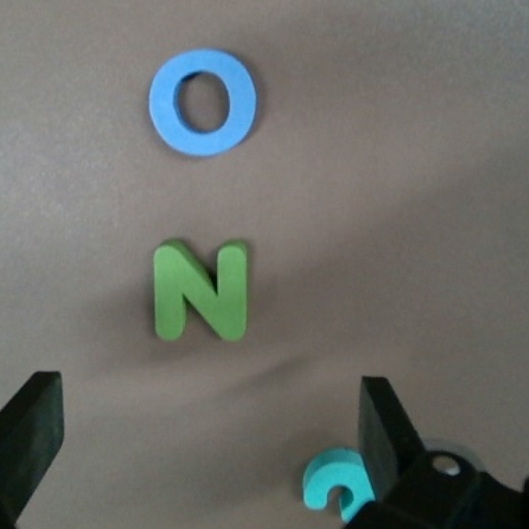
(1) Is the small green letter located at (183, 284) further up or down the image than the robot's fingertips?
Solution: In the image, the small green letter located at (183, 284) appears further up.
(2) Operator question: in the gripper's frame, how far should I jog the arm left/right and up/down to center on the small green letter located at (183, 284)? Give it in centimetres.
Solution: You'd move 1.0 cm to the left and 3.4 cm up.
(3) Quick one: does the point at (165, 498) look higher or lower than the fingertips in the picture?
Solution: The point at (165, 498) is lower in the picture.
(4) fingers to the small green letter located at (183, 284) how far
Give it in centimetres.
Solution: I'd put it at 3.8 cm.
